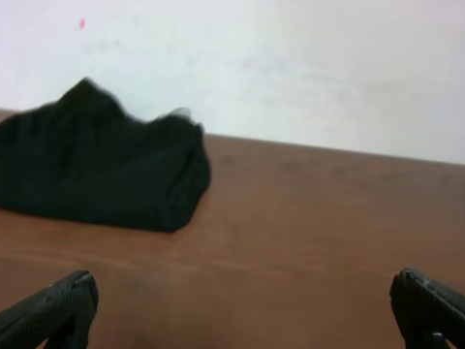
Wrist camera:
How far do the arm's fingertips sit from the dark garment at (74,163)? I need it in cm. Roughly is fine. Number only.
39
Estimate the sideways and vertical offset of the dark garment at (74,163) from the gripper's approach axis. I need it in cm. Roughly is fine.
left 22, down 9
